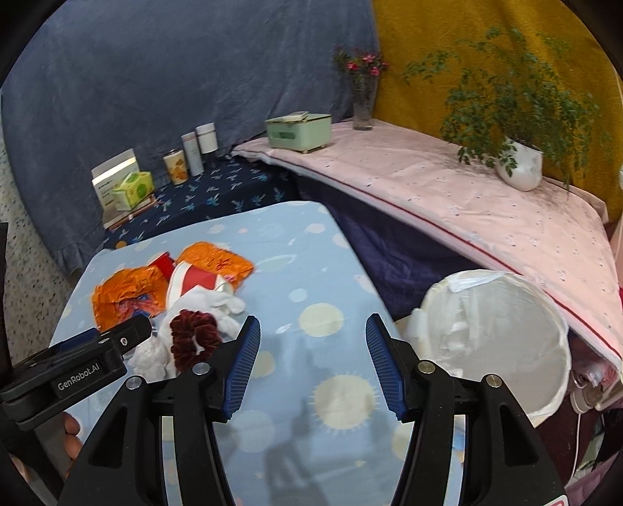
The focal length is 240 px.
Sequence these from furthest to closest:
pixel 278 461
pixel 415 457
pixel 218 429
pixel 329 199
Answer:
pixel 329 199 → pixel 218 429 → pixel 278 461 → pixel 415 457

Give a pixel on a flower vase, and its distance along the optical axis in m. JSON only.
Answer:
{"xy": [364, 103], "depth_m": 0.945}

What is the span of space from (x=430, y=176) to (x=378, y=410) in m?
0.548

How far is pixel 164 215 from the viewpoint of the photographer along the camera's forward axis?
63.8cm

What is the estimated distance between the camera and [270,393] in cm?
22.4

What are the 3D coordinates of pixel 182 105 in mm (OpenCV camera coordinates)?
(-529, -629, 715)

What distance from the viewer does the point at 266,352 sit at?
26.3 cm

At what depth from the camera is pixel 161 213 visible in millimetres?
652

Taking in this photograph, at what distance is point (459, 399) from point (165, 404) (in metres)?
0.102

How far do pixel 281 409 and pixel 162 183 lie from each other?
103.1cm

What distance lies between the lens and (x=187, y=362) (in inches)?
8.84

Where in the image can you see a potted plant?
(520, 164)

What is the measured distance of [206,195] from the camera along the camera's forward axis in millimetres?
714

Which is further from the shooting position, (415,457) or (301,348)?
(301,348)

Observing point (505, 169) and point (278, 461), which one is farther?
point (505, 169)

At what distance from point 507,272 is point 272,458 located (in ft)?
1.279

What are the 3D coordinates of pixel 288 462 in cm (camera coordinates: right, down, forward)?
(-2.3, 18.7, 16.6)

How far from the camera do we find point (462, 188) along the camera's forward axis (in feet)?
1.573

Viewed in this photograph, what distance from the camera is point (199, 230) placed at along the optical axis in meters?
0.484

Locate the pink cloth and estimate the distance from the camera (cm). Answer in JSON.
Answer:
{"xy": [487, 218], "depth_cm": 37.7}

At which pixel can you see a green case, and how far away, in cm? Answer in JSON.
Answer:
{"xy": [299, 130], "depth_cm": 64.4}
